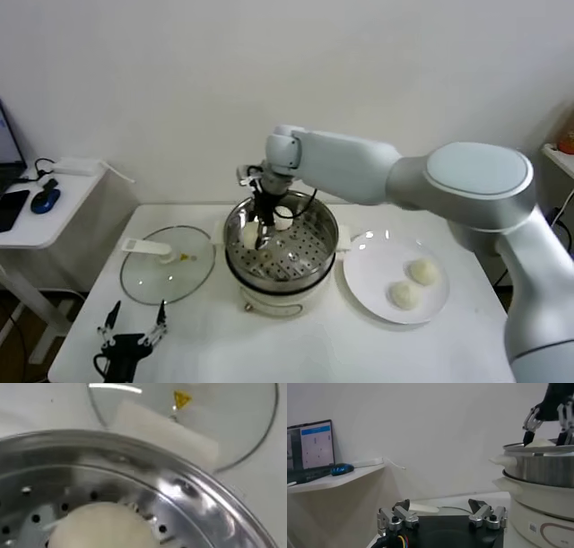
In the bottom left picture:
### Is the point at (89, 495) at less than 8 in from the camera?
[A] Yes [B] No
B

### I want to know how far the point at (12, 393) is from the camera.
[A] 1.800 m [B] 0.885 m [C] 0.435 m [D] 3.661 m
C

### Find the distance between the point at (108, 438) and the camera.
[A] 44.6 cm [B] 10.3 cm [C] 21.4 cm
C

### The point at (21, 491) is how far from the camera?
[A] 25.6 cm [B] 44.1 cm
A

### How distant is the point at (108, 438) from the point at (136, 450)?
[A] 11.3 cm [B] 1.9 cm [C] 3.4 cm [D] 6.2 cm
B

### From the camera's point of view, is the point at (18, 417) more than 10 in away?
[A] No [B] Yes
B

